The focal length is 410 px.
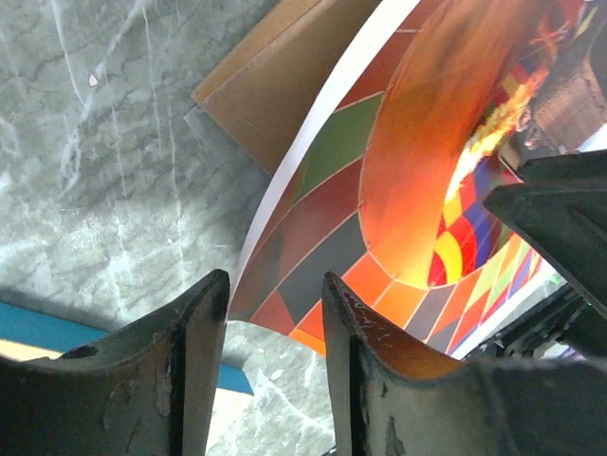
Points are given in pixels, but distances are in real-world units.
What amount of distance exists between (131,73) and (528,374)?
5.59 inches

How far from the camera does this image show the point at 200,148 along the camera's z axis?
0.522 ft

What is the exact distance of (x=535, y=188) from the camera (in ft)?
0.627

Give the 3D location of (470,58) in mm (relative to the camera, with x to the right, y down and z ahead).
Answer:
(78, -80, 194)

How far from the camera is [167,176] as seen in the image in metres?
0.159

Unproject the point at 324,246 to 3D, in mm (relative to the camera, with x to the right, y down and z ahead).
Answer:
(10, 9, 203)

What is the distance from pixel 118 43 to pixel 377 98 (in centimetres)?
10.2

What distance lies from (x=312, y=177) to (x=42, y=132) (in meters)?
0.101

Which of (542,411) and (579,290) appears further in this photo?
(579,290)

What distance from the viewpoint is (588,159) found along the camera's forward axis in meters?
0.237

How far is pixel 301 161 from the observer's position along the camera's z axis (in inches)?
6.54

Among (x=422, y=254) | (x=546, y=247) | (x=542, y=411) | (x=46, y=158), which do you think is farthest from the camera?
(x=422, y=254)

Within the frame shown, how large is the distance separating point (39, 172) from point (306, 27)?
0.353ft

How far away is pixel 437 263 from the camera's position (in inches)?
10.42

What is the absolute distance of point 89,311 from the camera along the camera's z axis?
0.172 meters

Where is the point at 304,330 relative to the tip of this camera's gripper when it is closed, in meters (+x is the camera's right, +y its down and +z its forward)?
(0.011, 0.038, 0.077)

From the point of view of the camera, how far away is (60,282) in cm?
15.9

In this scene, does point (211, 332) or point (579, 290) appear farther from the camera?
point (579, 290)

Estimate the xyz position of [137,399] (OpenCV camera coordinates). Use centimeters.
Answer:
(-2.5, 2.6, 6.0)

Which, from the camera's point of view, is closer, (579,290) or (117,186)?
(117,186)

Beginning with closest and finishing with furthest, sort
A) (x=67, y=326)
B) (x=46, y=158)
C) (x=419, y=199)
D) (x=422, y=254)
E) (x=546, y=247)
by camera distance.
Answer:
1. (x=46, y=158)
2. (x=67, y=326)
3. (x=546, y=247)
4. (x=419, y=199)
5. (x=422, y=254)

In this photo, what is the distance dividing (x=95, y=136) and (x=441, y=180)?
17.3 cm

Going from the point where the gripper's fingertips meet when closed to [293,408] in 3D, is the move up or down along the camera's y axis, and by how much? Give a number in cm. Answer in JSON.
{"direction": "down", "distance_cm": 10.8}

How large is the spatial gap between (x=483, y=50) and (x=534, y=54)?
0.039m

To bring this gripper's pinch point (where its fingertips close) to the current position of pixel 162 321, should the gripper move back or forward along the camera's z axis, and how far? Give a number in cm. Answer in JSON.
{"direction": "back", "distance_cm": 5.6}

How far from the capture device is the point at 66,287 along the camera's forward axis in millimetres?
162

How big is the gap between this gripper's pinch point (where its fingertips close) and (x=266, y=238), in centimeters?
3.0
